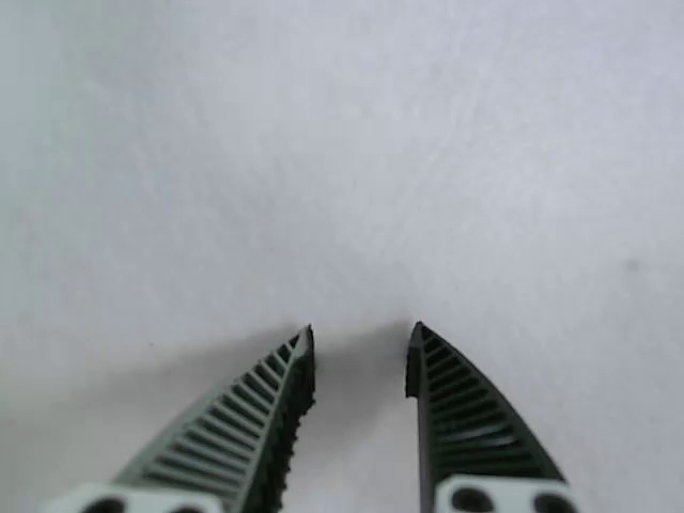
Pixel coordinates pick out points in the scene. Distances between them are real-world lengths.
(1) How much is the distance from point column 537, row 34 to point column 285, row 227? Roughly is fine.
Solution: 90 mm
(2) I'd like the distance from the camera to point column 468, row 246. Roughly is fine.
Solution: 131 mm
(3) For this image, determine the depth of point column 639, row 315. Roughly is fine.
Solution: 136 mm
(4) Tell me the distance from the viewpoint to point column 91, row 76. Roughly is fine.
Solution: 122 mm
